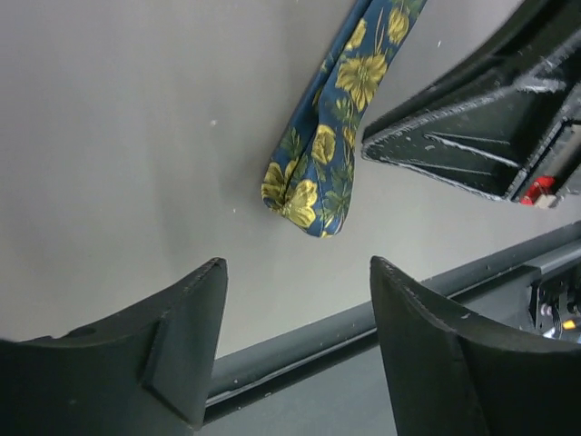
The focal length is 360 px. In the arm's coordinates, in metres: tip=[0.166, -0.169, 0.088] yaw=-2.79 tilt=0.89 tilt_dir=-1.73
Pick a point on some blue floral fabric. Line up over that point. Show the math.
Blue floral fabric: pixel (307, 185)
Spot straight below the gripper: (232, 236)
Offset right in the image ≈ 0.023 m
Offset up in the image ≈ 0.032 m
Image right, in the arm's axes = (cos(yaw), sin(yaw)) = (cos(-2.79), sin(-2.79)) = (-0.939, -0.344)
Image up, in the arm's axes = (-sin(yaw), cos(yaw)) = (0.344, -0.939)
Move = offset right × image right + offset up × image up = 0.023 × (-0.939, -0.344) + 0.032 × (0.344, -0.939) = (-0.011, -0.038) m
Target = tip + move = (0.166, -0.169) + (-0.011, -0.038) = (0.155, -0.207) m
Length of the move = √((-0.011)² + (-0.038)²) = 0.040 m
Already lined up (within 0.02 m)? 0.040 ≥ 0.02, so no
